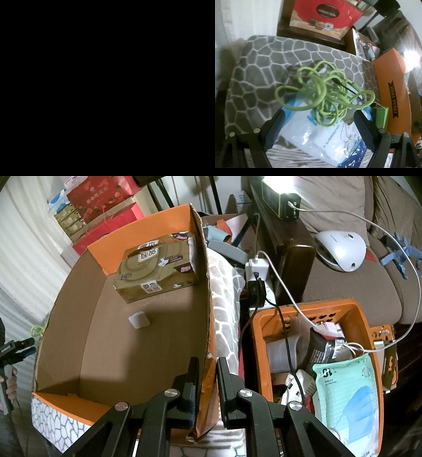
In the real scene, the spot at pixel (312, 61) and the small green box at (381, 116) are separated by 0.196 meters, point to point.
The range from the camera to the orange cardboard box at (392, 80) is 0.208 meters.
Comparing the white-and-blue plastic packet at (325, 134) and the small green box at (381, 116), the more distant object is the small green box.
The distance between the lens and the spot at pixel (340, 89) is 0.163 meters.
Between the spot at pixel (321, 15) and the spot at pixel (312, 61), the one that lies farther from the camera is the spot at pixel (321, 15).
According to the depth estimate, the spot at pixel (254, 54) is 0.155 meters from the camera.
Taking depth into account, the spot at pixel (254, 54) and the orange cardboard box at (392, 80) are 0.334 meters apart.
